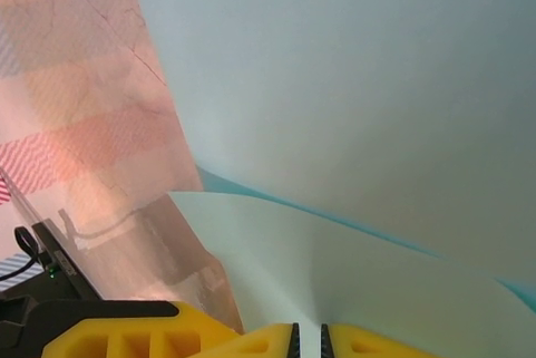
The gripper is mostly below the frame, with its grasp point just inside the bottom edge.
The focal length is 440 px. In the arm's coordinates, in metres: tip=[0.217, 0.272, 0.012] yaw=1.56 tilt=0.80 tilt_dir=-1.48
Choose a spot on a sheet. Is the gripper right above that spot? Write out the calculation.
Sheet: pixel (454, 78)
Going straight down, the gripper lands at: (329, 330)
Error right in the picture ≈ 0.020 m
Error up in the picture ≈ 0.061 m
Picture right, in the arm's axes = (cos(yaw), sin(yaw)) = (cos(1.56), sin(1.56)) = (0.011, 1.000)
Picture up, in the arm's axes = (-sin(yaw), cos(yaw)) = (-1.000, 0.011)
Move = error right × picture right + error up × picture up = 0.020 × (0.011, 1.000) + 0.061 × (-1.000, 0.011) = (-0.061, 0.021) m
New position = tip + move = (0.217, 0.272) + (-0.061, 0.021) = (0.156, 0.293) m
Length of the move = √((-0.061)² + 0.021²) = 0.065 m
Lined up (within 0.02 m)? 0.065 ≥ 0.02, so no
